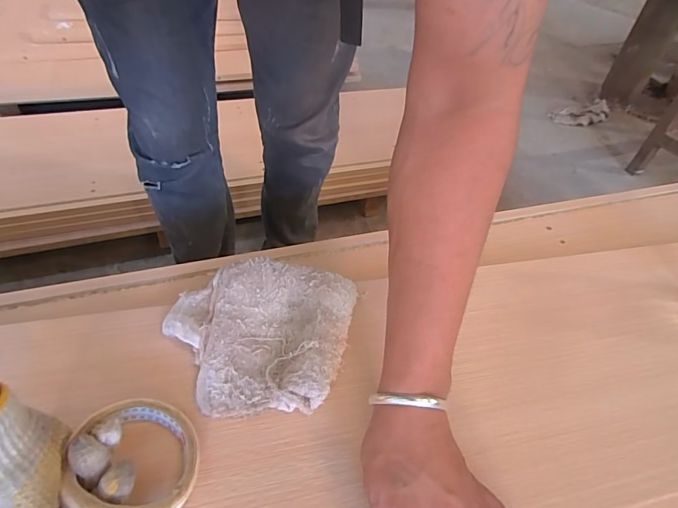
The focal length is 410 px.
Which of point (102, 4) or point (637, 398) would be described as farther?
point (102, 4)

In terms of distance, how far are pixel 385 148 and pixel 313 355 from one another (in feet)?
2.883

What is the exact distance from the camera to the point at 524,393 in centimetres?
41.3

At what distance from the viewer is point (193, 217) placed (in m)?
0.670

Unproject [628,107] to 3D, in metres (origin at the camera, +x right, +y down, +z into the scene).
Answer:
(1.252, -0.634, 1.773)

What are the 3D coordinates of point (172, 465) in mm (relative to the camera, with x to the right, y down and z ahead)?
(-137, 173, 336)

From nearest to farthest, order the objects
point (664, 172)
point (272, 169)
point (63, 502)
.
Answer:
point (63, 502)
point (272, 169)
point (664, 172)

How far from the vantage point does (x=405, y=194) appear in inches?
12.72

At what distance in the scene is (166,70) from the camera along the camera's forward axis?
0.517 m

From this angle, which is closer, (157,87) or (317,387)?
(317,387)

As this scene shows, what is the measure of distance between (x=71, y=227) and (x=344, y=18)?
69.9 cm

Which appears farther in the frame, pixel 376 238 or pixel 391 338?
pixel 376 238

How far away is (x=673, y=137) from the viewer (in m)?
1.289

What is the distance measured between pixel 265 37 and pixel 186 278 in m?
0.368

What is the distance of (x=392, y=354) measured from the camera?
1.017ft

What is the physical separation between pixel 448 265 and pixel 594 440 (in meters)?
0.239

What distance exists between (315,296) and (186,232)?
1.115 feet

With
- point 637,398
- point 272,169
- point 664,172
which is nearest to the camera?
point 637,398

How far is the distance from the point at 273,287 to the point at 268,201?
385 mm

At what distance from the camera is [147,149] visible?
1.893 feet

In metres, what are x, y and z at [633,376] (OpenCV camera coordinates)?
(0.319, 0.133, 0.444)

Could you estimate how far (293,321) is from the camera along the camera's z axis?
43.7 centimetres

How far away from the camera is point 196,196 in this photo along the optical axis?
645mm
